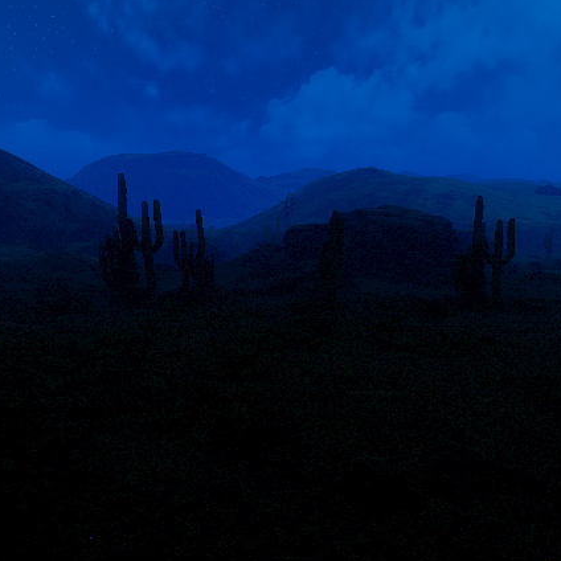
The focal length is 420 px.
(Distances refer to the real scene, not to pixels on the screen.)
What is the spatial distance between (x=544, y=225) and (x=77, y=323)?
7367 cm

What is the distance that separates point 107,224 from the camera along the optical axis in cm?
5123

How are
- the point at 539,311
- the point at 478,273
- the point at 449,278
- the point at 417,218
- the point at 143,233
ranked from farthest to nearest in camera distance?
1. the point at 417,218
2. the point at 449,278
3. the point at 143,233
4. the point at 478,273
5. the point at 539,311

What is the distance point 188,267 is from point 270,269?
10784 millimetres

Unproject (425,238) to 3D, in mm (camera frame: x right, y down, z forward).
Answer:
(8860, -2494, 26768)

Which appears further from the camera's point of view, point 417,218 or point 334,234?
point 417,218

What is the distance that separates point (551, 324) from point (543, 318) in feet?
3.64

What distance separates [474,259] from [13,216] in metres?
43.7

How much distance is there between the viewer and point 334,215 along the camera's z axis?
50.9ft

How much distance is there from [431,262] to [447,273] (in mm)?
2752

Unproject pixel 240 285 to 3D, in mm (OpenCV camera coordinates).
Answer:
(-2392, 307, 24835)

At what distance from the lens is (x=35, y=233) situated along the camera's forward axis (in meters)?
42.4

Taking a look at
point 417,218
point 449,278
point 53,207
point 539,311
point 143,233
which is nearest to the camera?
point 539,311

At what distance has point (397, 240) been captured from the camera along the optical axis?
27.6 meters

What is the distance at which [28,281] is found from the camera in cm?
2615

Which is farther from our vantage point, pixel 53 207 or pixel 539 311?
pixel 53 207

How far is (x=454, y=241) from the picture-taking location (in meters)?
28.7

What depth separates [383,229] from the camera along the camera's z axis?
28.9 m

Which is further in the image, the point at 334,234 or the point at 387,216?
the point at 387,216

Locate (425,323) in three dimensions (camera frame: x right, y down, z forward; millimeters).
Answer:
(4315, 1311, 12829)

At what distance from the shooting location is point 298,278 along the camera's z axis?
22.1m

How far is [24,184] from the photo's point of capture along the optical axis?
163ft

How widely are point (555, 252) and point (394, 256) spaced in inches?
1874
